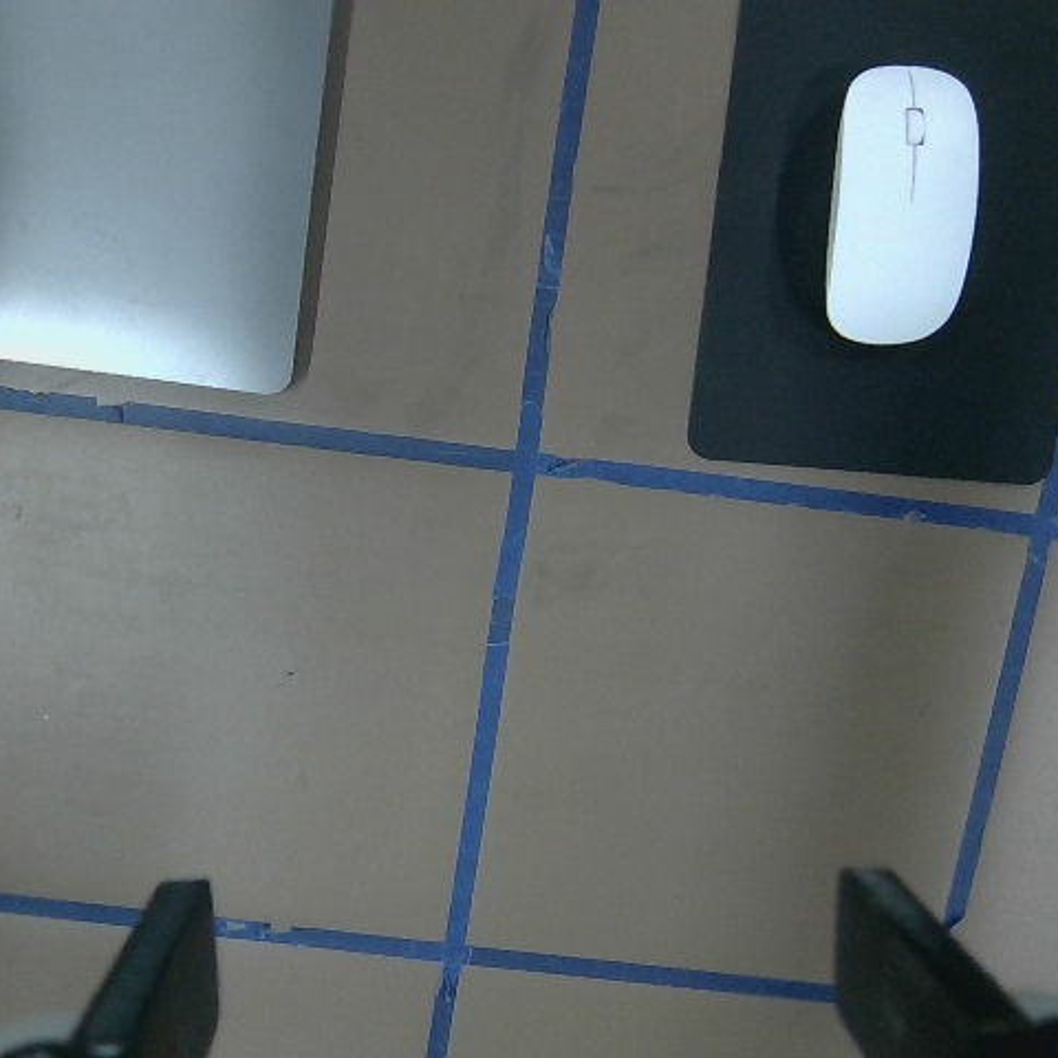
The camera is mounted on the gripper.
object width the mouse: 6 cm
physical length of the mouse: 11 cm
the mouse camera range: 42 cm
